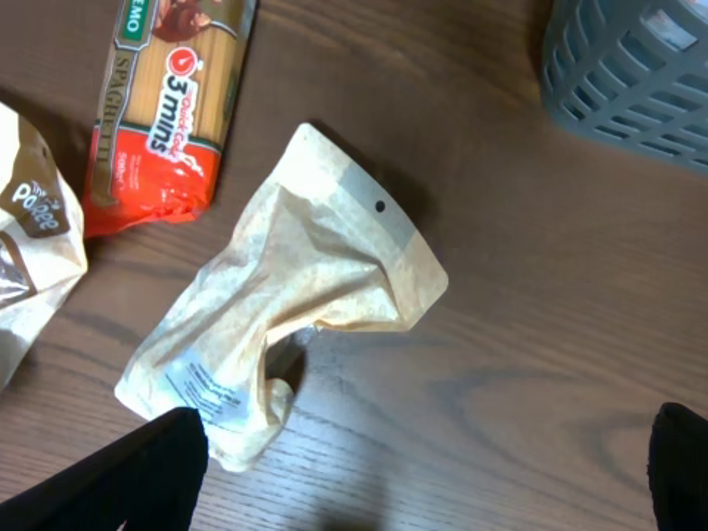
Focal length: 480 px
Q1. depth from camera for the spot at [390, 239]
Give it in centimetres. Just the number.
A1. 30.6

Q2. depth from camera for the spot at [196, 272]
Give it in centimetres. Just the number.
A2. 34.6

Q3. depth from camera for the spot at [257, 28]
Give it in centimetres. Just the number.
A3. 35.0

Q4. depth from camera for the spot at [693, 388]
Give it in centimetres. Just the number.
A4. 32.8

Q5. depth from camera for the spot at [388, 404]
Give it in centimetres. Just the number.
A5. 33.8

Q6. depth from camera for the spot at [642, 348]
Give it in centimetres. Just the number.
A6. 33.1

